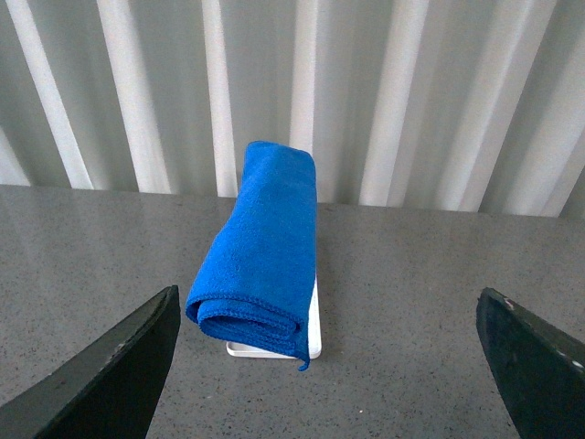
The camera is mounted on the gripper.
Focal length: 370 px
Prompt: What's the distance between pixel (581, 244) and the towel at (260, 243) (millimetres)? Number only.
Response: 631

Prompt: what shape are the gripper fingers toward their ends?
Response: tapered with rounded tips

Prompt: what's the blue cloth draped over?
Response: The blue cloth is draped over a white object standing on the grey surface.

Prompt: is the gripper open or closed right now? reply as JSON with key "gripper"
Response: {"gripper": "open"}

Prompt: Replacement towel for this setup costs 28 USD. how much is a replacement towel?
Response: A replacement towel costs 28 USD.

